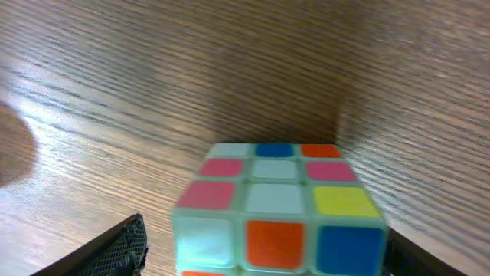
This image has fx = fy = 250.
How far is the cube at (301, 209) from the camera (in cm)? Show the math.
Real size ≈ 5.6 cm
Opposite edges: (172, 209), (378, 209)
Apparent size = 378 − 172 = 206 px
Depth = focal length × real size / apparent size = 250 × 5.6 / 206 = 6.8 cm
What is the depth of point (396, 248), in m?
0.07
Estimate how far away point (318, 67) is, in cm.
10.4
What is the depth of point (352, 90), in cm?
10.4
